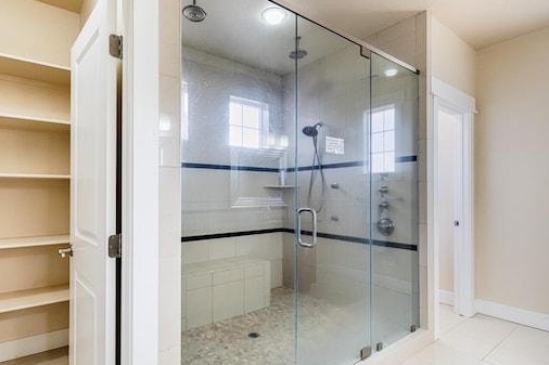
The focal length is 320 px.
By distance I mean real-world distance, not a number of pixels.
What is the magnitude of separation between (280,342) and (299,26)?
2099 millimetres

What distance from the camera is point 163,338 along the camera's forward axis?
1169 millimetres

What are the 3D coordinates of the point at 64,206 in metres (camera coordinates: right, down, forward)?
(-1.66, 0.19, 2.42)

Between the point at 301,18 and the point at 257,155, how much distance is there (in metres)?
1.02

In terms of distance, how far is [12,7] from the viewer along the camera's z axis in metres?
2.20

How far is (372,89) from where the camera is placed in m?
2.63

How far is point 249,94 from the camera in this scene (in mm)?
2550

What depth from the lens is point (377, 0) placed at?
2452 mm

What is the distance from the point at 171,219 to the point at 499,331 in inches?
121

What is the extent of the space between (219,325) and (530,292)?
280 cm

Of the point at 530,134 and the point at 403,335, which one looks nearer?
the point at 403,335

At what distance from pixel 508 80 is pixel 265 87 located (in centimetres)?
236

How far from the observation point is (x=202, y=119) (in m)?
2.07

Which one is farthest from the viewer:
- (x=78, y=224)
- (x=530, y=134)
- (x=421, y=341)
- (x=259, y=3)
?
(x=530, y=134)

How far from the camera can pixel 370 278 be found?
2573 mm

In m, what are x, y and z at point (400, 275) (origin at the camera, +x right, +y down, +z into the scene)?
(1.04, 0.78, 2.69)

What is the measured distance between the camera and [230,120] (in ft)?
7.77

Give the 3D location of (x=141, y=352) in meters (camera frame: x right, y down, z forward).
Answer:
(-0.48, 0.61, 1.10)

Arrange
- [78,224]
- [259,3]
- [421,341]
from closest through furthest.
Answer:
[78,224], [259,3], [421,341]

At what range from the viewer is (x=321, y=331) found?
227cm

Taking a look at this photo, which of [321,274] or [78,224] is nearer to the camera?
[78,224]

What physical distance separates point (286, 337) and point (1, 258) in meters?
2.10

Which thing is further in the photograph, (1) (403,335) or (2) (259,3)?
(1) (403,335)
